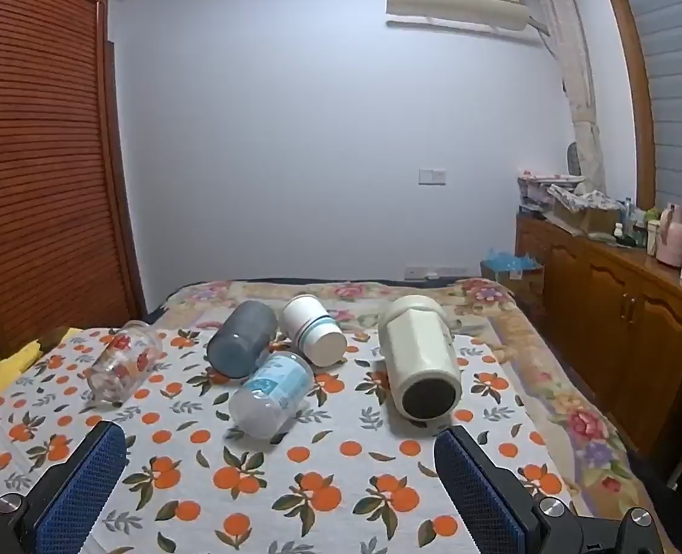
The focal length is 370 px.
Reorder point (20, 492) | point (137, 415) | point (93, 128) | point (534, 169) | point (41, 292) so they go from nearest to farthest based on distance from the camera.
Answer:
1. point (20, 492)
2. point (137, 415)
3. point (41, 292)
4. point (93, 128)
5. point (534, 169)

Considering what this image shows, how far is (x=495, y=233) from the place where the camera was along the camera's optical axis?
2.319 metres

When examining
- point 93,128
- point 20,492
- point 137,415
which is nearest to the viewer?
point 20,492

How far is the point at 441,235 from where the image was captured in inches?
91.81

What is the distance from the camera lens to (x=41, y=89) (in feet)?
2.540

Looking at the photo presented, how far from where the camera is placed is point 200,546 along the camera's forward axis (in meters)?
0.205

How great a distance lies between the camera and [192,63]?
6.451ft

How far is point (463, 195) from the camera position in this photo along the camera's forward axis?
7.384ft

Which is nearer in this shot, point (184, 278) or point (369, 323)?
point (369, 323)

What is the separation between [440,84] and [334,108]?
0.689m

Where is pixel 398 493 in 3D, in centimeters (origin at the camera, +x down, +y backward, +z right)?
(17.6, -26.8, 5.4)

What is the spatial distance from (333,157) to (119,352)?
6.553 feet

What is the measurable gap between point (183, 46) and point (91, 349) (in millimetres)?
2262

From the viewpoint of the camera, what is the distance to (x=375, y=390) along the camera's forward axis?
41.4cm

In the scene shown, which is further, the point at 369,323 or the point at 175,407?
the point at 369,323

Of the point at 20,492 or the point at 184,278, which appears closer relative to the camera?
the point at 20,492

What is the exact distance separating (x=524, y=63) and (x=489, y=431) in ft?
8.305

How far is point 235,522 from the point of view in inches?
9.13

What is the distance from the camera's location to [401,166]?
2.201 m

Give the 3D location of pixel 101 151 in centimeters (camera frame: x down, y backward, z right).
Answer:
(-51.7, -115.1, -88.8)

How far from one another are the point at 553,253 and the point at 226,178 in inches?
77.84

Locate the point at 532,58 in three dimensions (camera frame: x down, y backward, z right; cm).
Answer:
(-149.1, -194.9, 134.8)

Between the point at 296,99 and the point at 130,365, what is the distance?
6.781 feet
